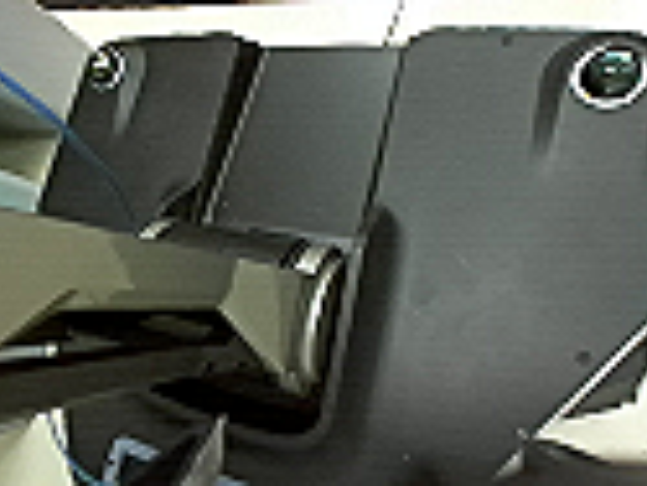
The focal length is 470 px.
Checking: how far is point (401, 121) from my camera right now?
~44.2 centimeters

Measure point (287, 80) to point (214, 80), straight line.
~8.1 centimeters

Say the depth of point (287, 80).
~53.1 centimeters

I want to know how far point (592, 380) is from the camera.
~36.0 centimeters

